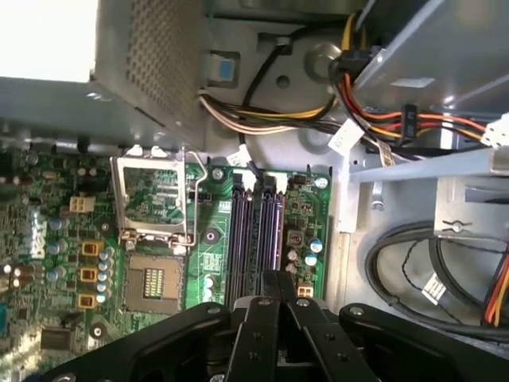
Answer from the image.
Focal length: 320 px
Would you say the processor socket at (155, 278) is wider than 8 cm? no
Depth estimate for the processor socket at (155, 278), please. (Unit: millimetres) 220
